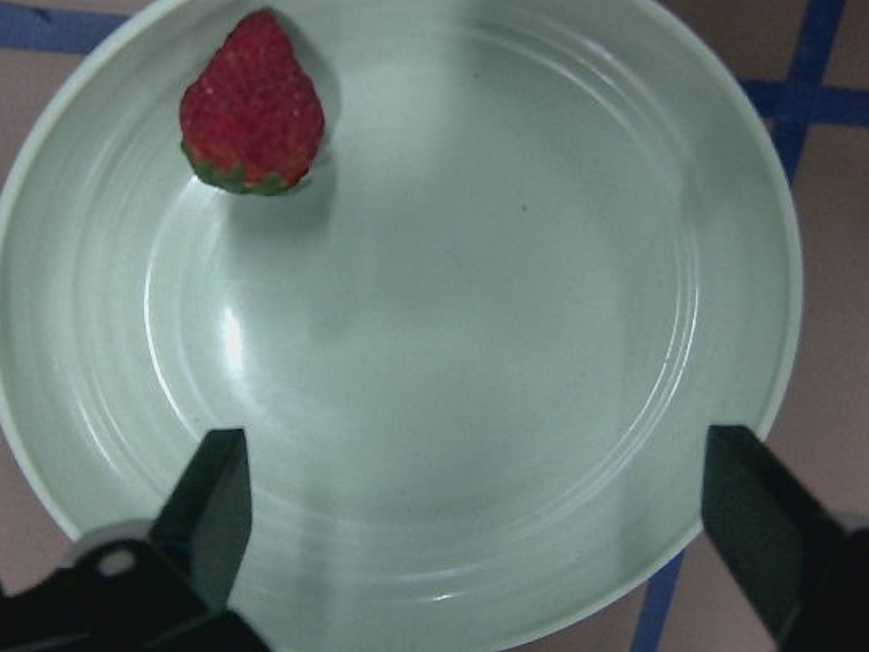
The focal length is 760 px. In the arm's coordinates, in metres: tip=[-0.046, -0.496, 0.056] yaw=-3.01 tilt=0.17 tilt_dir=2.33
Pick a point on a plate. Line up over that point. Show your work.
Plate: pixel (478, 343)
Where the gripper would land: (449, 347)
Gap right in the image ≈ 0.008 m
Gap up in the image ≈ 0.000 m
Image right, in the arm's axes = (cos(yaw), sin(yaw)) = (cos(-3.01), sin(-3.01)) = (-0.991, -0.131)
Image up, in the arm's axes = (-sin(yaw), cos(yaw)) = (0.131, -0.991)
Move = gap right · image right + gap up · image up = 0.008 · (-0.991, -0.131) + 0.000 · (0.131, -0.991) = (-0.008, -0.001) m
Target = tip + move = (-0.046, -0.496) + (-0.008, -0.001) = (-0.054, -0.497) m
Length of the move = √((-0.008)² + (-0.001)²) = 0.008 m
Lined up before the move (within 0.02 m)? 0.008 < 0.02, so yes
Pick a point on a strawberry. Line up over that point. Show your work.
Strawberry: pixel (251, 117)
Where the gripper would land: (449, 347)
Gap right in the image ≈ -0.043 m
Gap up in the image ≈ 0.065 m
Image right, in the arm's axes = (cos(yaw), sin(yaw)) = (cos(-3.01), sin(-3.01)) = (-0.991, -0.131)
Image up, in the arm's axes = (-sin(yaw), cos(yaw)) = (0.131, -0.991)
Move = gap right · image right + gap up · image up = -0.043 · (-0.991, -0.131) + 0.065 · (0.131, -0.991) = (0.051, -0.059) m
Target = tip + move = (-0.046, -0.496) + (0.051, -0.059) = (0.005, -0.555) m
Length of the move = √(0.051² + (-0.059)²) = 0.078 m
Lined up before the move (within 0.02 m)? 0.078 ≥ 0.02, so no
